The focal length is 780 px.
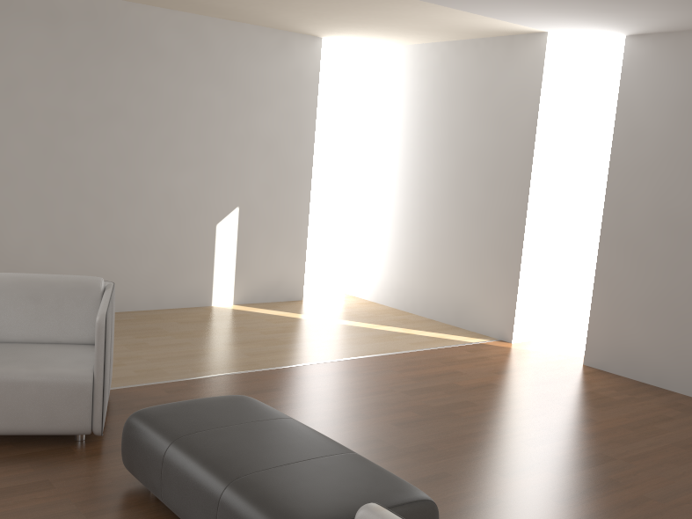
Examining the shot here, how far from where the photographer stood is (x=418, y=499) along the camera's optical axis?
2.71m

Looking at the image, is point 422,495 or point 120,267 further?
point 120,267

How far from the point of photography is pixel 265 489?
8.67 feet

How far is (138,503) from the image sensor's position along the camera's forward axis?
318 centimetres

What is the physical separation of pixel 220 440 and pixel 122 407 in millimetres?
1488

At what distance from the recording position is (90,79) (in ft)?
20.4

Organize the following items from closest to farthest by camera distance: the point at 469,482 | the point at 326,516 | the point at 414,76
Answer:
the point at 326,516
the point at 469,482
the point at 414,76

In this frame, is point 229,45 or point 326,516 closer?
point 326,516

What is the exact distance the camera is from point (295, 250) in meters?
7.76

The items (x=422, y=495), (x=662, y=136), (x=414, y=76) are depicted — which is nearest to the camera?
(x=422, y=495)

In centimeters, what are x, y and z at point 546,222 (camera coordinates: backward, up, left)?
(-679, 32, -172)

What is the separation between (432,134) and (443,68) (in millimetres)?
610

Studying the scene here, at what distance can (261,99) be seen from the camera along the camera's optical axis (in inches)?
285

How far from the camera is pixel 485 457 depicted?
13.3ft

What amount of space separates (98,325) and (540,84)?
4335 mm

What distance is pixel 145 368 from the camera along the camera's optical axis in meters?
5.09

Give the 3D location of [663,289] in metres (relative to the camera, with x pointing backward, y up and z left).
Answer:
(-5.70, -0.22, -2.27)

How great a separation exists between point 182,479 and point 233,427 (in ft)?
1.17

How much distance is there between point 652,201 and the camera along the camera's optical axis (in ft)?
18.9

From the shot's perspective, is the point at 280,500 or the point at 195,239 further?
the point at 195,239

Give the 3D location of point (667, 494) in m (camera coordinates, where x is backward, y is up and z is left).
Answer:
(-3.79, -1.12, -1.53)

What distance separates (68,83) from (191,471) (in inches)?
167

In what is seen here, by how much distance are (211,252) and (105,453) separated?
3.64 metres
